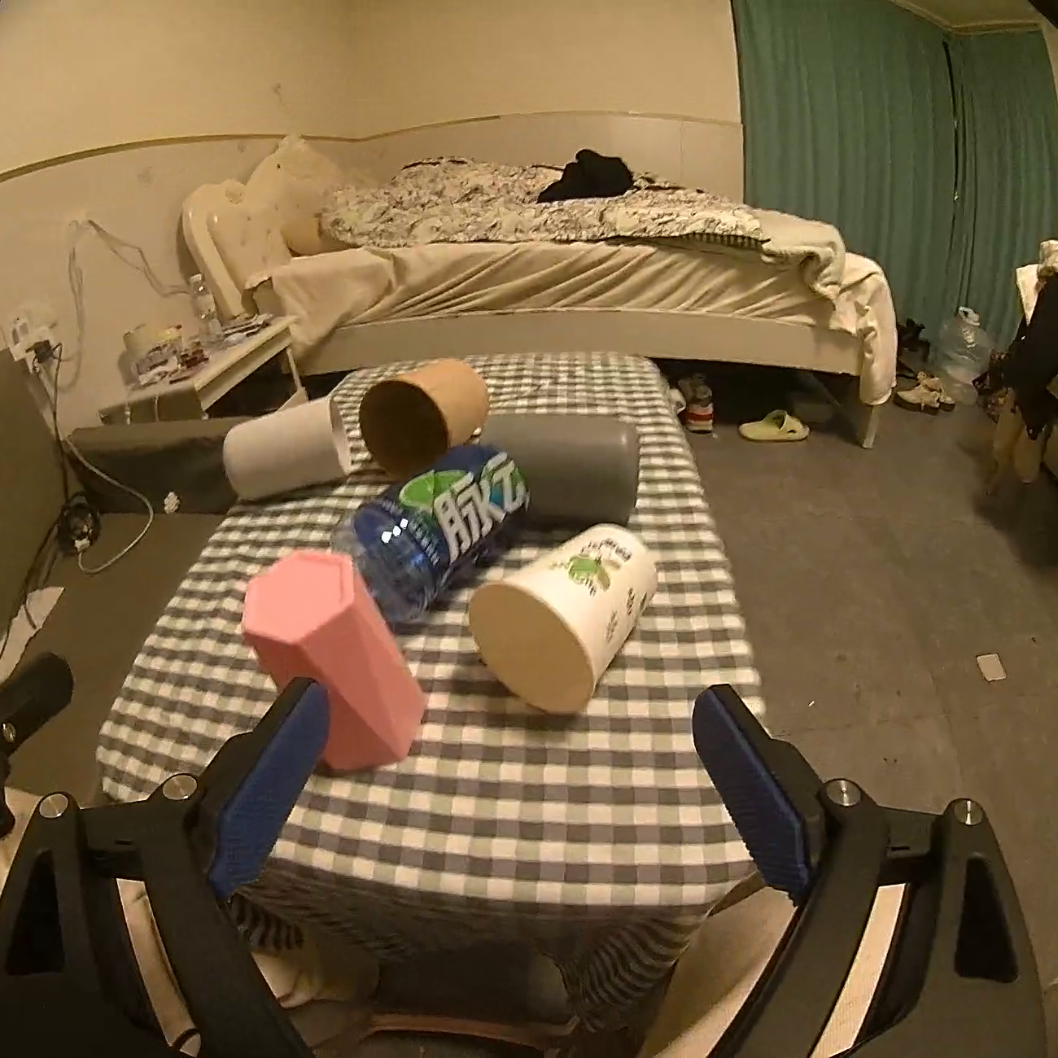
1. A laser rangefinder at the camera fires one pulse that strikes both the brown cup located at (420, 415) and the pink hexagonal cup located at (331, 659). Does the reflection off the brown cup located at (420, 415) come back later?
yes
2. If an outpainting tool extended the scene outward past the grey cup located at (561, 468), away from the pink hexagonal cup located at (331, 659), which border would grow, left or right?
right
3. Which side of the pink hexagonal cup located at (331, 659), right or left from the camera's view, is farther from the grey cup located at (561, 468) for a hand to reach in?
left
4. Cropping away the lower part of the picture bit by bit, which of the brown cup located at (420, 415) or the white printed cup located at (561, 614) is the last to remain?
the brown cup
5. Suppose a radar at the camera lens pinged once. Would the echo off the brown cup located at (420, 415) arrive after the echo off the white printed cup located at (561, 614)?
yes
